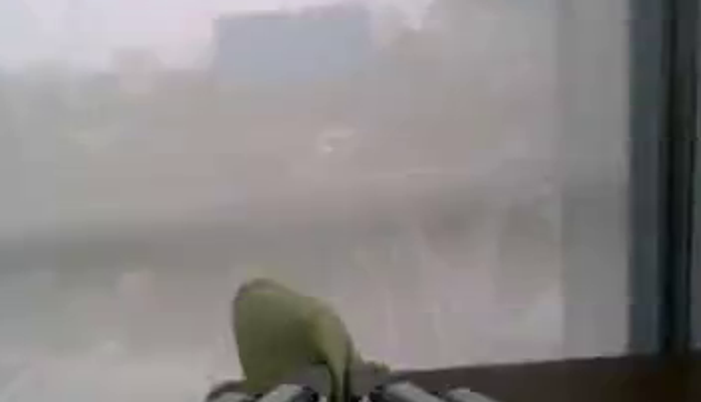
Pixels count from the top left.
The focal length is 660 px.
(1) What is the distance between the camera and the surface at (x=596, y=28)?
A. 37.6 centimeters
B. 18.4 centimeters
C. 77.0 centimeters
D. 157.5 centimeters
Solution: C
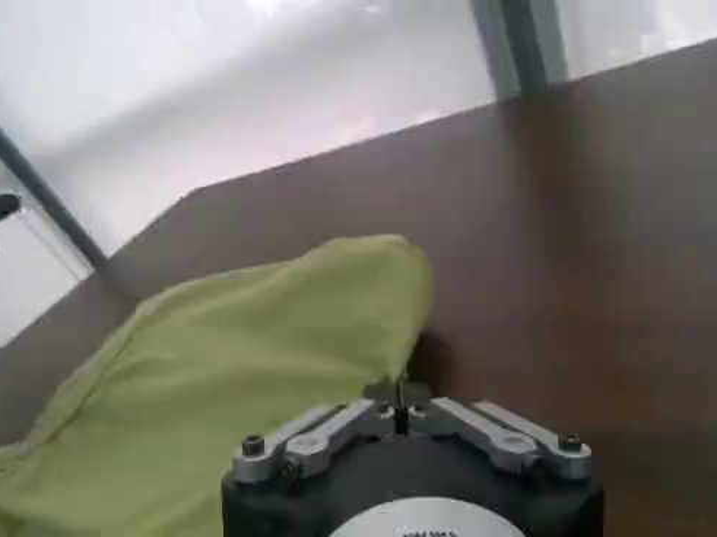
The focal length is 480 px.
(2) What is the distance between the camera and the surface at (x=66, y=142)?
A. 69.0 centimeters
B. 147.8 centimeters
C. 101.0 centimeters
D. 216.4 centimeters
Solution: C
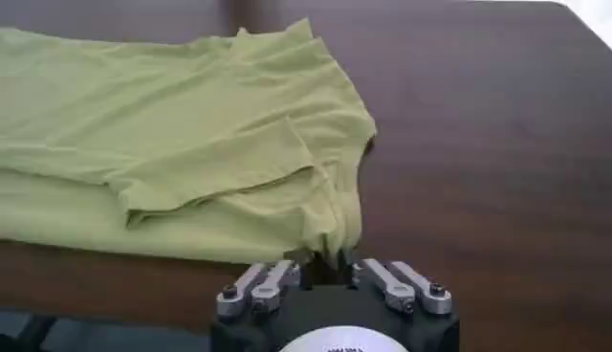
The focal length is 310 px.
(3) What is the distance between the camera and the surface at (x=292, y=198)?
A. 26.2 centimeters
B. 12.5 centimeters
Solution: A
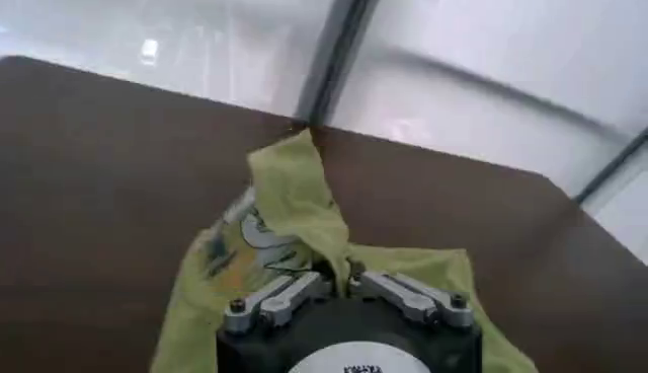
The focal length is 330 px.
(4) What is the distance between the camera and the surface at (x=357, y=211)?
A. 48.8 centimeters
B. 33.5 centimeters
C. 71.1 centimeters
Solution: A
